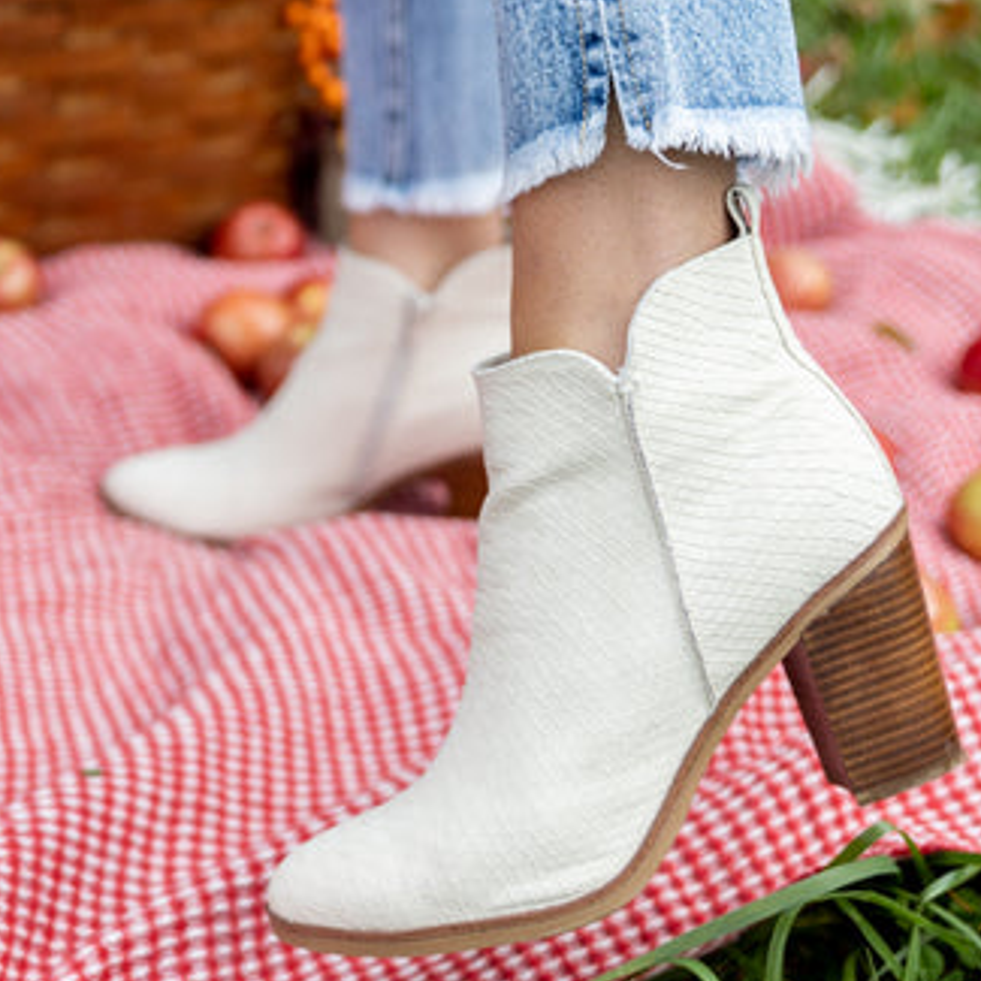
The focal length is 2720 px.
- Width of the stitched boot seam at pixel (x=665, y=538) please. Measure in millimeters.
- 3 mm
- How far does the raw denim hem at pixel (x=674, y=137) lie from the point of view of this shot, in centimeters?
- 87.9 cm
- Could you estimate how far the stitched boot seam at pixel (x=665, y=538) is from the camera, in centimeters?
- 91.7 cm
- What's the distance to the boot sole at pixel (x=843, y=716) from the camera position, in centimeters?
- 94.4 cm
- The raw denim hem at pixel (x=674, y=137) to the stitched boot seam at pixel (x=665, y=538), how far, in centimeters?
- 13.7 cm
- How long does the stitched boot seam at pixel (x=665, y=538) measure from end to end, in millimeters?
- 115 mm
